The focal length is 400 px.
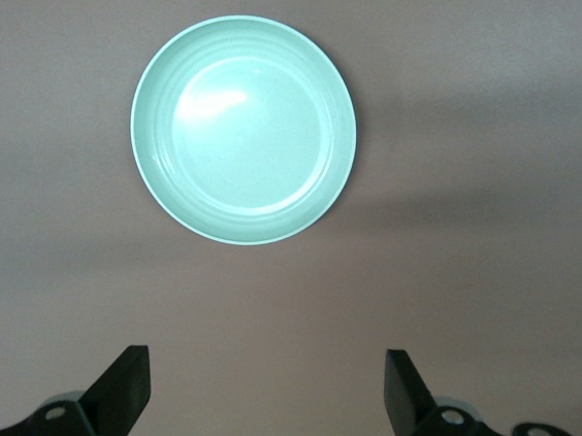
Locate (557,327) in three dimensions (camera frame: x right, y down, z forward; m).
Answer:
(0.287, 0.118, 0.426)

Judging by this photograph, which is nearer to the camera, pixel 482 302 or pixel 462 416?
pixel 462 416

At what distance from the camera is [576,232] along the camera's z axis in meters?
0.394

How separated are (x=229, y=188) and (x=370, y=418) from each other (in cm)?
31.8

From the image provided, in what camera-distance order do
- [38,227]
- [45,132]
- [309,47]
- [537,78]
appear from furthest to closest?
[38,227]
[45,132]
[537,78]
[309,47]

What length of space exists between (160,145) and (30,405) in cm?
36.8

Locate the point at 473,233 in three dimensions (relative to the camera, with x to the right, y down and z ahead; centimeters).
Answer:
(18.2, 1.5, 39.8)

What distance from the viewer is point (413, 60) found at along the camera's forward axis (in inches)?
13.90

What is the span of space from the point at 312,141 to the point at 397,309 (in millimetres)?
201

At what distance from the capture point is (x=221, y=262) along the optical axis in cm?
41.6

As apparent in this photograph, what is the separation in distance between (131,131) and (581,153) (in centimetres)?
41.5

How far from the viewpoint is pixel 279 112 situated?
36.5cm

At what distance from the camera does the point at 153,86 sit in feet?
1.148

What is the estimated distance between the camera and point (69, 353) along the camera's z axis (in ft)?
1.496

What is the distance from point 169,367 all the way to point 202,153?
0.826 feet

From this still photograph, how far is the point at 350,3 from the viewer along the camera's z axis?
13.45 inches

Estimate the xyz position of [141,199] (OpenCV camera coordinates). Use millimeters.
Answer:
(-149, -19, 399)

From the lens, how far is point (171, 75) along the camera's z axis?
35.2 centimetres

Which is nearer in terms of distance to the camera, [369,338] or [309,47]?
[309,47]

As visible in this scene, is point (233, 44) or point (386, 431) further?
point (386, 431)

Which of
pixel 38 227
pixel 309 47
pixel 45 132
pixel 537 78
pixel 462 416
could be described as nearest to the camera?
pixel 462 416

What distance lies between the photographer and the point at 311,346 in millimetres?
442

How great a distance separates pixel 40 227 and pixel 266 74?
0.918 ft
